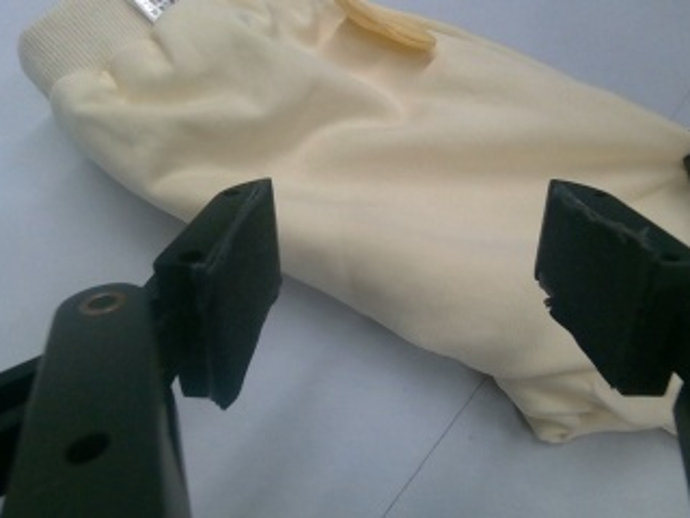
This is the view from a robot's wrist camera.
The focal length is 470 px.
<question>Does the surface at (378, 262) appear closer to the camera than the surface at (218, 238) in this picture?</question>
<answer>No.</answer>
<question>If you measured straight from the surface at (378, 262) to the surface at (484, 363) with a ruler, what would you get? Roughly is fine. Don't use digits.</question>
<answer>Five centimetres.</answer>
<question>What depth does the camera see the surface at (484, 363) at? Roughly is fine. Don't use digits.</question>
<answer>Seventeen centimetres.</answer>
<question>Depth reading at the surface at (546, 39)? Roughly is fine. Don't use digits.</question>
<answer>Twenty-nine centimetres.</answer>
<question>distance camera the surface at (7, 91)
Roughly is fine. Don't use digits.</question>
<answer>Twenty-two centimetres.</answer>
